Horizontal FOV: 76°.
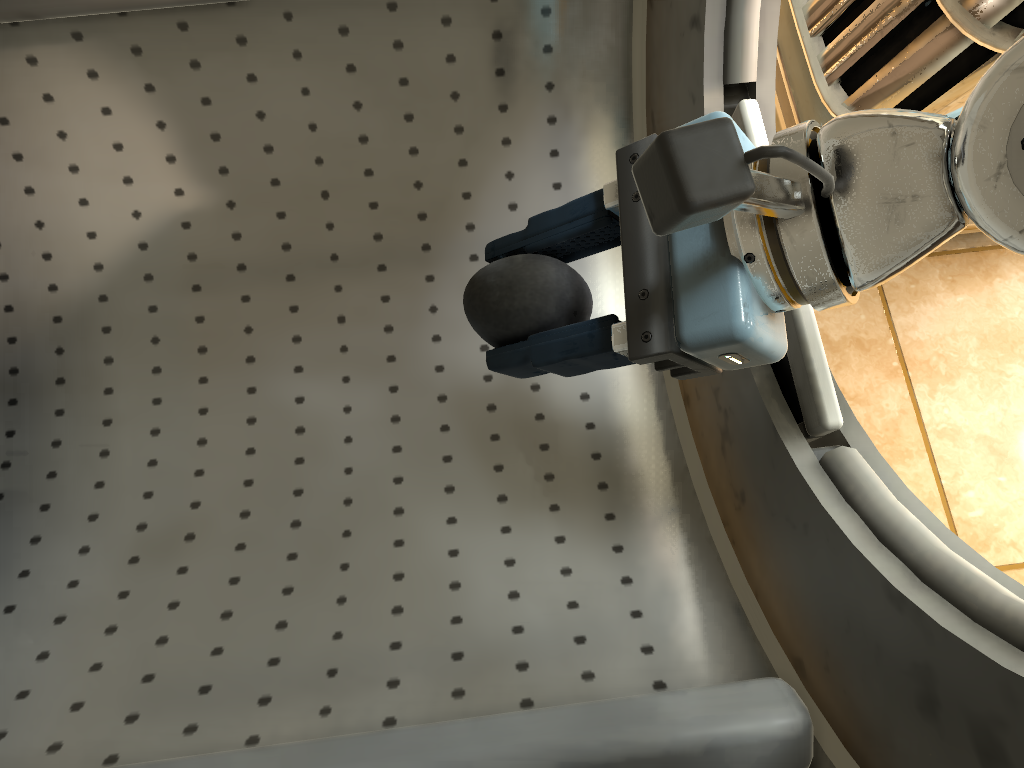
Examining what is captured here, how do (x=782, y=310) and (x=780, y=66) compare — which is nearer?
(x=782, y=310)

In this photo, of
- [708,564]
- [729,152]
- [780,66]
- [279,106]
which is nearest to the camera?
[729,152]

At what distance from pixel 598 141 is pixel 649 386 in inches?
7.40

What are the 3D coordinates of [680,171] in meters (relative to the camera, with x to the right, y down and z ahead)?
(0.045, -0.057, 0.174)

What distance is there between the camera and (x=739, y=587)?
389 millimetres

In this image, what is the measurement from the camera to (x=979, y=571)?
0.248 m

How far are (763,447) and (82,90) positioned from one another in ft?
1.654

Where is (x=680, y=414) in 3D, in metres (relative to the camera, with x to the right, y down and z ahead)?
(0.122, 0.022, 0.474)

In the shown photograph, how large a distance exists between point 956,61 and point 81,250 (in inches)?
33.34

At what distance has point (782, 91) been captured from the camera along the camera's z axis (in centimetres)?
90.2

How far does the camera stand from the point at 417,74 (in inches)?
18.26

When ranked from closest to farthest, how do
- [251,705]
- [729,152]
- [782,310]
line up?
[729,152]
[782,310]
[251,705]

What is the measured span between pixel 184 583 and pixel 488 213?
330mm

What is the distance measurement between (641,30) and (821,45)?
45.7 cm

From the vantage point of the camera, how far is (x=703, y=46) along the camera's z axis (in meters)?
0.384

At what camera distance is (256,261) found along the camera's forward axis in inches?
19.37

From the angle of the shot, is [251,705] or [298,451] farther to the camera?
[298,451]

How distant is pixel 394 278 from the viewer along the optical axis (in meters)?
0.497

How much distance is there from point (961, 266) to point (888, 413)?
0.811 feet

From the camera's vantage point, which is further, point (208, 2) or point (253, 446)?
point (253, 446)

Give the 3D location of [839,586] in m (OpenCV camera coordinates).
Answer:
(0.150, 0.093, 0.299)

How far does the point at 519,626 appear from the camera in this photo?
14.85 inches

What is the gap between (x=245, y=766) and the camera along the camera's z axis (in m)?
0.274
